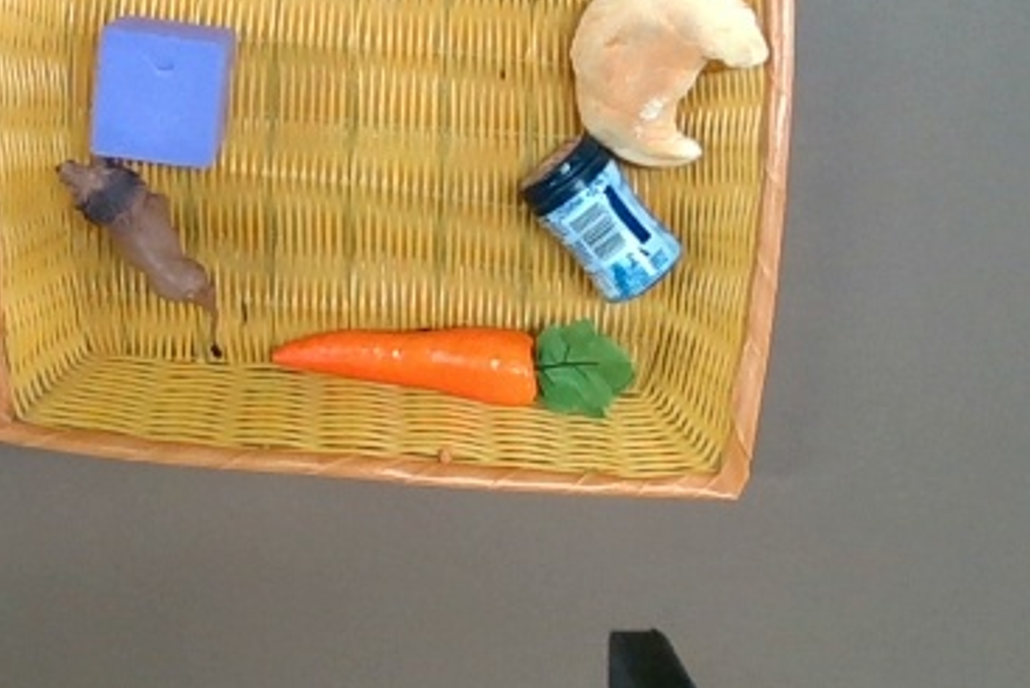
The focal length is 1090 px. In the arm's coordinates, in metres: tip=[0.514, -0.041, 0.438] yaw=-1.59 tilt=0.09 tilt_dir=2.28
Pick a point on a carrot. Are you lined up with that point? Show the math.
Carrot: pixel (568, 369)
Spot straight below the gripper: (393, 223)
Offset right in the picture ≈ 0.092 m
Offset up in the picture ≈ -0.074 m
Picture right, in the arm's axes = (cos(yaw), sin(yaw)) = (cos(-1.59), sin(-1.59)) = (-0.019, -1.000)
Picture up, in the arm's axes = (-sin(yaw), cos(yaw)) = (1.000, -0.019)
Move = offset right × picture right + offset up × picture up = 0.092 × (-0.019, -1.000) + (-0.074) × (1.000, -0.019) = (-0.076, -0.091) m
Goal = tip + move = (0.514, -0.041) + (-0.076, -0.091) = (0.438, -0.132) m
Length of the move = √((-0.076)² + (-0.091)²) = 0.119 m
Lined up (within 0.02 m)? 0.119 ≥ 0.02, so no
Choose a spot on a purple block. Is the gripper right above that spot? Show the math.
Purple block: pixel (164, 68)
Spot straight below the gripper: (393, 223)
Offset right in the picture ≈ -0.106 m
Offset up in the picture ≈ 0.084 m
Picture right, in the arm's axes = (cos(yaw), sin(yaw)) = (cos(-1.59), sin(-1.59)) = (-0.019, -1.000)
Picture up, in the arm's axes = (-sin(yaw), cos(yaw)) = (1.000, -0.019)
Move = offset right × picture right + offset up × picture up = -0.106 × (-0.019, -1.000) + 0.084 × (1.000, -0.019) = (0.086, 0.104) m
Goal = tip + move = (0.514, -0.041) + (0.086, 0.104) = (0.600, 0.063) m
Length of the move = √(0.086² + 0.104²) = 0.135 m
Lined up (within 0.02 m)? 0.135 ≥ 0.02, so no
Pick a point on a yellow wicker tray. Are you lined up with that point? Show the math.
Yellow wicker tray: pixel (399, 23)
Spot straight below the gripper: (393, 223)
Offset right in the picture ≈ 0.005 m
Offset up in the picture ≈ 0.105 m
Picture right, in the arm's axes = (cos(yaw), sin(yaw)) = (cos(-1.59), sin(-1.59)) = (-0.019, -1.000)
Picture up, in the arm's axes = (-sin(yaw), cos(yaw)) = (1.000, -0.019)
Move = offset right × picture right + offset up × picture up = 0.005 × (-0.019, -1.000) + 0.105 × (1.000, -0.019) = (0.105, -0.007) m
Goal = tip + move = (0.514, -0.041) + (0.105, -0.007) = (0.619, -0.048) m
Length of the move = √(0.105² + (-0.007)²) = 0.105 m
Lined up (within 0.02 m)? 0.105 ≥ 0.02, so no
